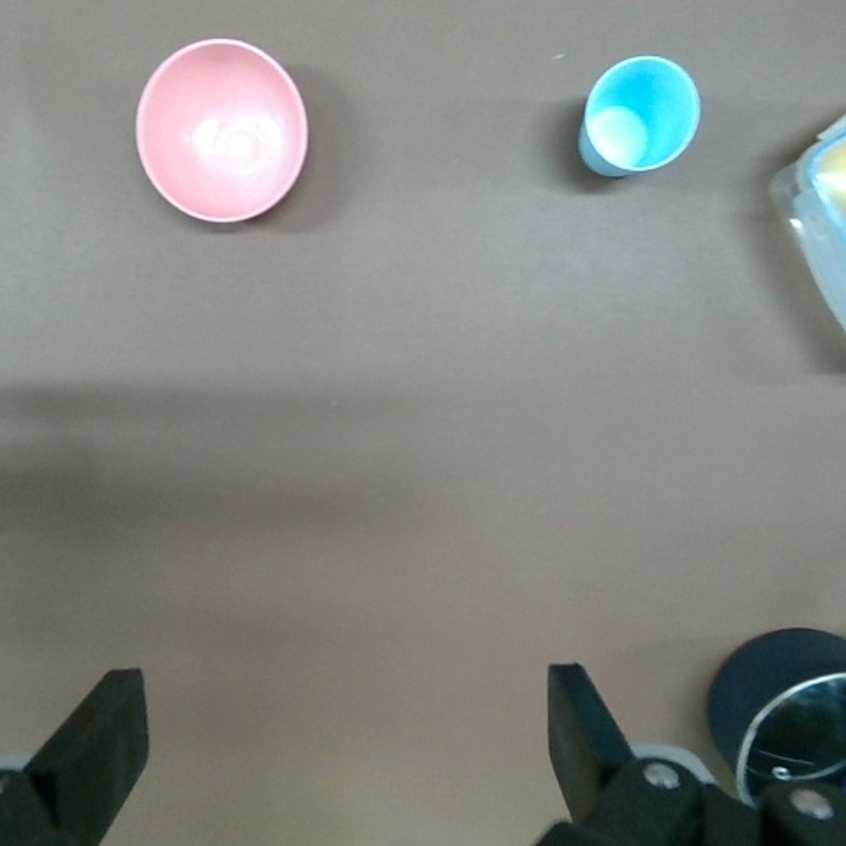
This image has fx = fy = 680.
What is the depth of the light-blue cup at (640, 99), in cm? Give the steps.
True size: about 8.4 cm
Opposite edges: (640, 57), (640, 171)
Size in pixels = 171 - 57 = 114 px
Distance from the camera = focal length * true size / size in pixels = 680 * 8.4 / 114 = 50.1 cm
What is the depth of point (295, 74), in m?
0.558
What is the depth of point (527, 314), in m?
0.580
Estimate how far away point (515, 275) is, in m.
0.575
